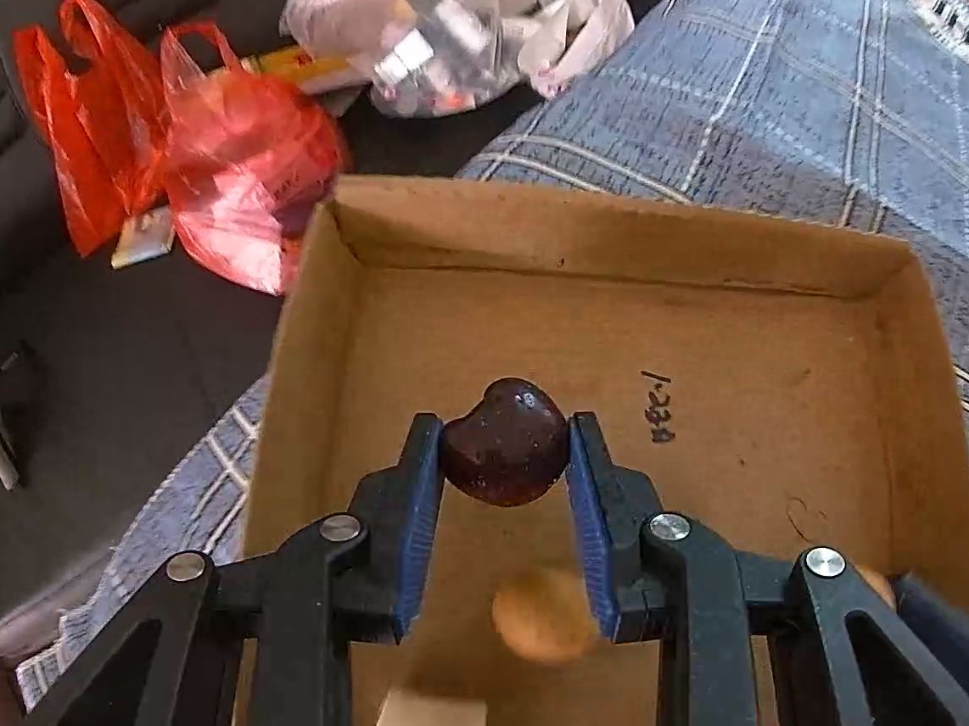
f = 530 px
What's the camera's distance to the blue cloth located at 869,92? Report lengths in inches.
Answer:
9.2 in
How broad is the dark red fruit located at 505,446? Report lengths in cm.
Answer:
2.9 cm
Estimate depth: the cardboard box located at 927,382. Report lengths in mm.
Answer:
135 mm
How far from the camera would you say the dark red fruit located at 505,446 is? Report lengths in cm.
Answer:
10.7 cm
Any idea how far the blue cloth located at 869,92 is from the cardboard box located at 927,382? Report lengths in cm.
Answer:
19.0 cm
